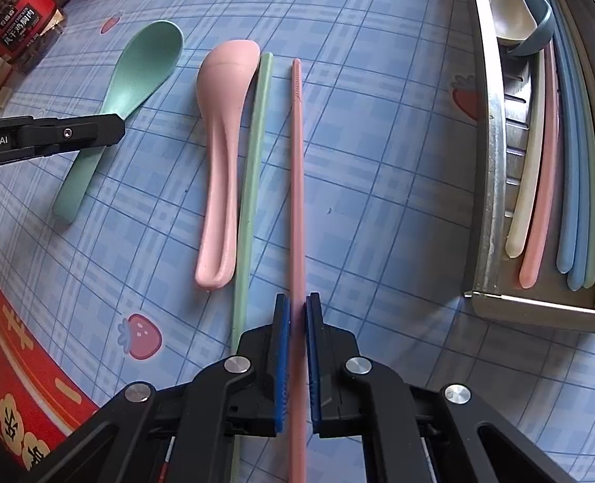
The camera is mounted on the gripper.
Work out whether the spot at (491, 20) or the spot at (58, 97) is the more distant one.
Of the spot at (491, 20) and the spot at (58, 97), the one sitting further away is the spot at (58, 97).

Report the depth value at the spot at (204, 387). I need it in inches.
Along the camera's viewing axis, the spot at (204, 387) is 2.8 inches out.

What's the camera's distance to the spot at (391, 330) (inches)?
The camera sees the spot at (391, 330) at a depth of 4.9 inches.

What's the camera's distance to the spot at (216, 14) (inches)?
The estimated depth of the spot at (216, 14) from the camera is 7.3 inches.

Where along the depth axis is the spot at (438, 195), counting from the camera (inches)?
The estimated depth of the spot at (438, 195) from the camera is 5.1 inches.

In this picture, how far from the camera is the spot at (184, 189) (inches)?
The camera sees the spot at (184, 189) at a depth of 6.2 inches.

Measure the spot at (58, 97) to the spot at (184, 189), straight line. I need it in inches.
The real-world distance between the spot at (58, 97) and the spot at (184, 189) is approximately 8.0 inches.

